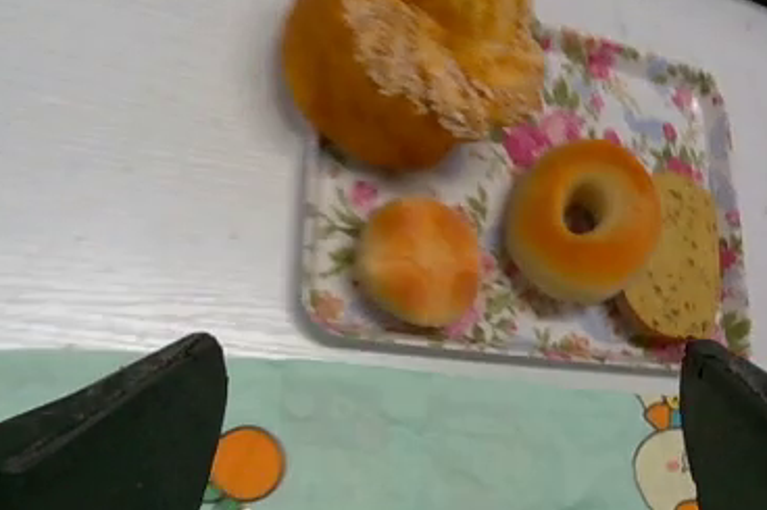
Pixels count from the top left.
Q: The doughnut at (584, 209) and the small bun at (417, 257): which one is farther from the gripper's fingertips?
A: the doughnut
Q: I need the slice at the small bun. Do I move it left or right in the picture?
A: left
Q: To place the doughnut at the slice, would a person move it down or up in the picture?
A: down
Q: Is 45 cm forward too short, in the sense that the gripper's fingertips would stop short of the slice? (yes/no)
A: no
